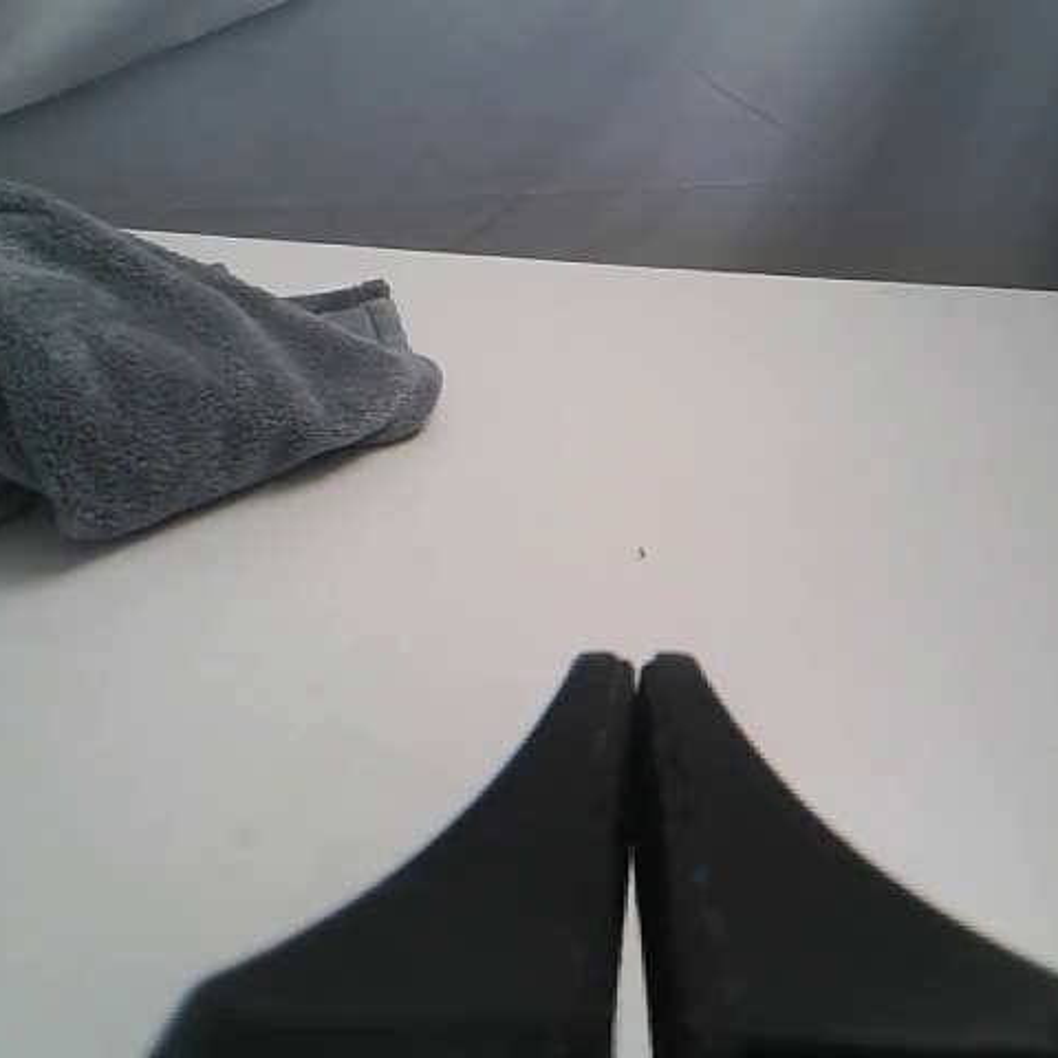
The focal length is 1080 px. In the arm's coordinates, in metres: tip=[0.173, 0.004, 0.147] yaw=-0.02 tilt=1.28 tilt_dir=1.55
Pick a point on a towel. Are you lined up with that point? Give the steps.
Towel: pixel (128, 364)
Where the gripper would land if it went straight down: below the picture
Offset right in the picture ~ -0.175 m
Offset up in the picture ~ 0.268 m
Picture right, in the arm's axes = (cos(yaw), sin(yaw)) = (cos(-0.02), sin(-0.02)) = (1.000, -0.020)
Picture up, in the arm's axes = (-sin(yaw), cos(yaw)) = (0.020, 1.000)
Move = offset right * picture right + offset up * picture up = -0.175 * (1.000, -0.020) + 0.268 * (0.020, 1.000) = (-0.170, 0.272) m
New position = tip + move = (0.173, 0.004) + (-0.170, 0.272) = (0.003, 0.276) m
Length of the move = sqrt((-0.170)**2 + 0.272**2) = 0.321 m
Lined up (within 0.02 m)? 0.321 >= 0.02, so no
